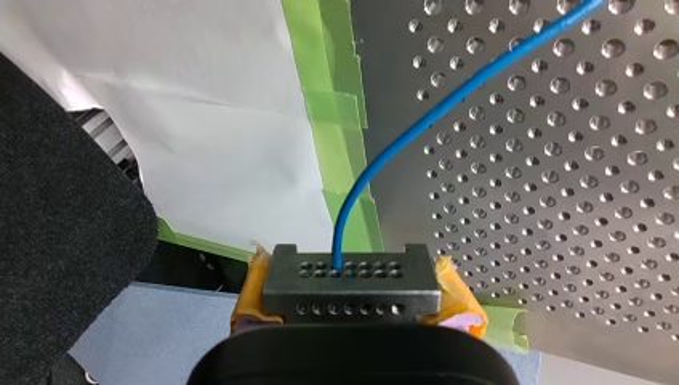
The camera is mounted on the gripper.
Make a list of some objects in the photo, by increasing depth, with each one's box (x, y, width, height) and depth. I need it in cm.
1. perforated metal plate: [352, 0, 327, 358], 28.1 cm
2. green masking tape: [282, 0, 101, 252], 28.4 cm
3. white paper sheet: [0, 0, 331, 250], 37.1 cm
4. white paper sheet: [0, 0, 99, 111], 44.6 cm
5. dark grey fabric: [0, 55, 157, 330], 49.5 cm
6. green masking tape: [159, 218, 94, 43], 58.3 cm

